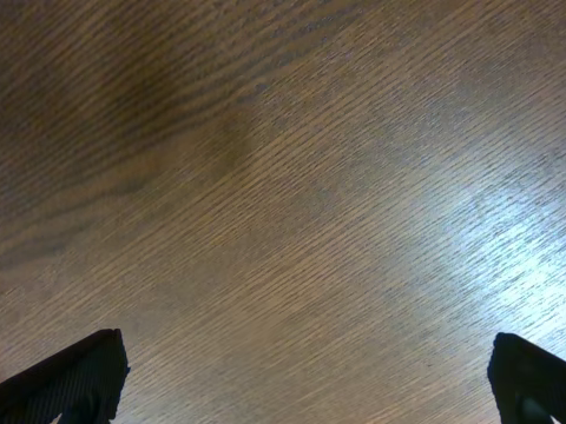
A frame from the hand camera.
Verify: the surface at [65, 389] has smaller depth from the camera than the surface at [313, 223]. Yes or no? yes
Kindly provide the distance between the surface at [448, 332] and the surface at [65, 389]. 18.7 centimetres
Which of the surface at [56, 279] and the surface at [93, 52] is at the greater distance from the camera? the surface at [56, 279]
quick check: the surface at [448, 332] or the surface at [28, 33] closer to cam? the surface at [28, 33]
